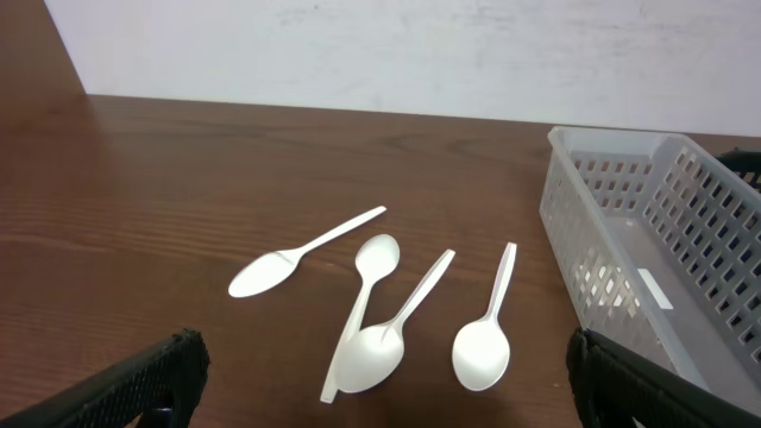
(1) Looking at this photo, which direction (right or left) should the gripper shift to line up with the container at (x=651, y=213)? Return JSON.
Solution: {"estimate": "right"}
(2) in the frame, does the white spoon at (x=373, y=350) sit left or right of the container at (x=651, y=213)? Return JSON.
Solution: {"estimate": "left"}
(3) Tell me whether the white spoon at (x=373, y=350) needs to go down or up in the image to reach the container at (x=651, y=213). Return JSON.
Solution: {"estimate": "up"}
